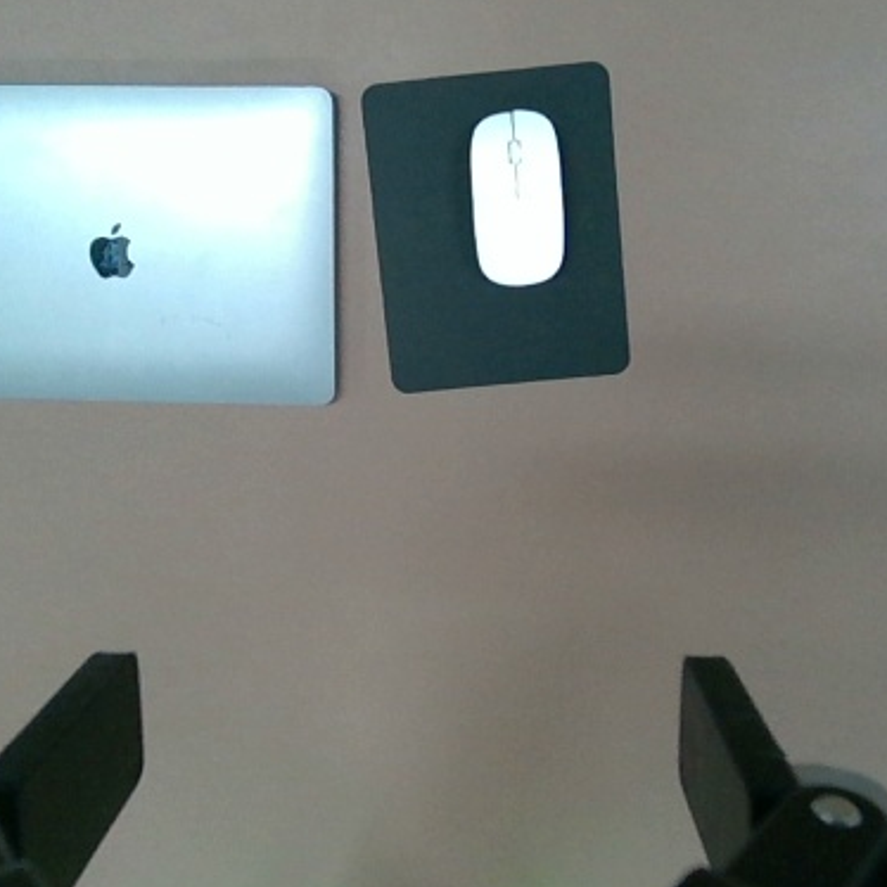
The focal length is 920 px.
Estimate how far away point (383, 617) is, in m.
0.67
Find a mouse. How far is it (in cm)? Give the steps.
Position in the image: (515, 145)
Endpoints: (513, 110), (521, 285)
Size in the image = sqrt((521 - 513)^2 + (285 - 110)^2) = 175 px
True size ≈ 11.4 cm
Distance from the camera = focal length * true size / size in the image = 920 * 11.4 / 175 = 59.9 cm
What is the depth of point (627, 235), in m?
0.62
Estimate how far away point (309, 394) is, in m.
0.64
